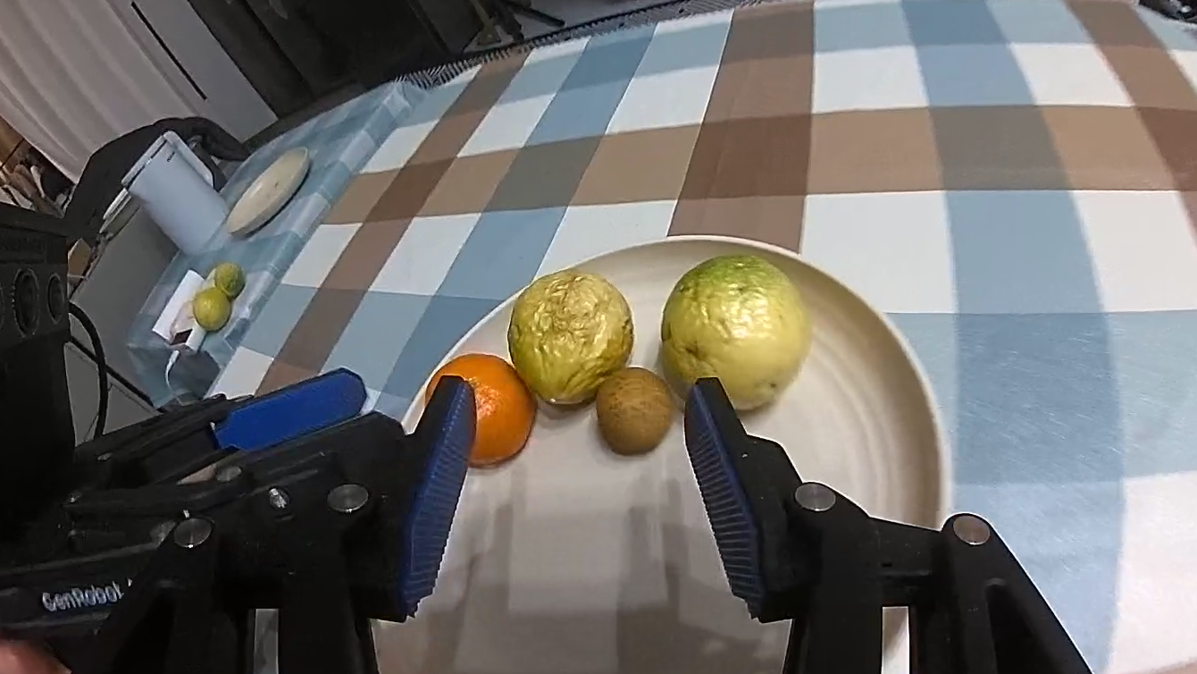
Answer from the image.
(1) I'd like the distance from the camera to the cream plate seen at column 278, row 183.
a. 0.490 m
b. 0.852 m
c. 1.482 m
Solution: b
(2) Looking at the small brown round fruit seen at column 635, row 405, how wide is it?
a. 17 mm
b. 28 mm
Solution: b
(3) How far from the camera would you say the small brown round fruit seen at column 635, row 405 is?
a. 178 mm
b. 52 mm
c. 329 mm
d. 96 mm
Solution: a
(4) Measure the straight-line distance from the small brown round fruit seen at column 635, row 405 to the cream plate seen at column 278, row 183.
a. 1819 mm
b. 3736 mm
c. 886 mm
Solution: c
